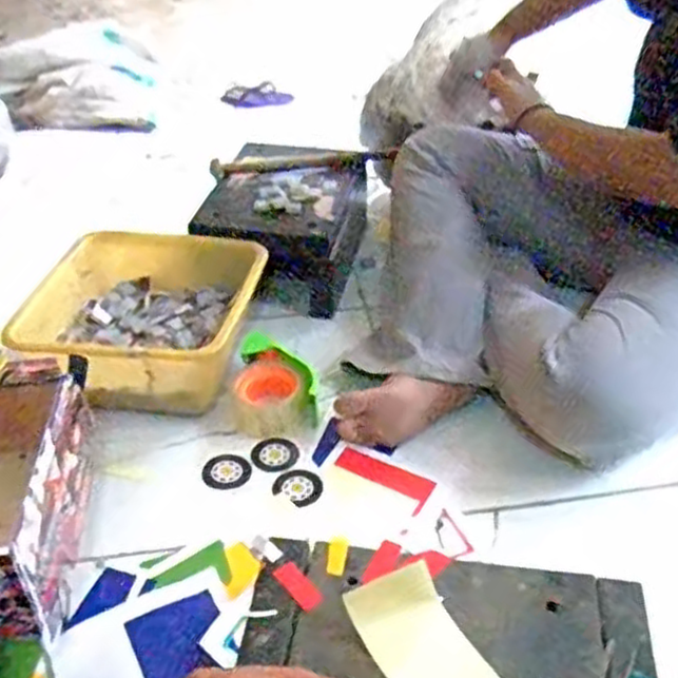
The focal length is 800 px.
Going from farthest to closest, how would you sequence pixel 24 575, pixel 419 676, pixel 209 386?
pixel 209 386, pixel 24 575, pixel 419 676

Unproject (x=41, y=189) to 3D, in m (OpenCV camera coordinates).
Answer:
(-0.565, -0.284, 1.513)

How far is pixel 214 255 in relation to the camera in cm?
110.0

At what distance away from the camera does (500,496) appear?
0.879m

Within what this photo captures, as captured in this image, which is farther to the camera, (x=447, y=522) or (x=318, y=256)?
(x=318, y=256)

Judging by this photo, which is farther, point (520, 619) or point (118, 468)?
point (118, 468)

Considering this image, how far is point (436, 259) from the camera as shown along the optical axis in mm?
1093

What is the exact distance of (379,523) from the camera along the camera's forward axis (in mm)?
854

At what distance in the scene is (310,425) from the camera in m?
0.962

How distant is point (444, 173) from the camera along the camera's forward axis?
112.9 centimetres

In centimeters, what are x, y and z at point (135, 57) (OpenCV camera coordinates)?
(-44.9, -62.0, 177.7)

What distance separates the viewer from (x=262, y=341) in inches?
39.98

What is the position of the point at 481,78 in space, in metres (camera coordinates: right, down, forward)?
(0.195, -0.357, 1.117)

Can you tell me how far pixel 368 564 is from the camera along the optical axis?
57.5 centimetres

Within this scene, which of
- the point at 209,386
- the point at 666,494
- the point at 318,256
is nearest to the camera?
the point at 666,494

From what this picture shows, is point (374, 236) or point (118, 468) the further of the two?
point (374, 236)

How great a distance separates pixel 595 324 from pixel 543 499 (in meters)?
0.207

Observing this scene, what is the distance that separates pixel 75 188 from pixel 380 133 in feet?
2.062

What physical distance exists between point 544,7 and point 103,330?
720 millimetres

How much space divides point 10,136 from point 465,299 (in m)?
0.945

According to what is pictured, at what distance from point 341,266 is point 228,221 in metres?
0.168

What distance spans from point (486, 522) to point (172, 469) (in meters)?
0.370

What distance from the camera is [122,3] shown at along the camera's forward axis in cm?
254.9
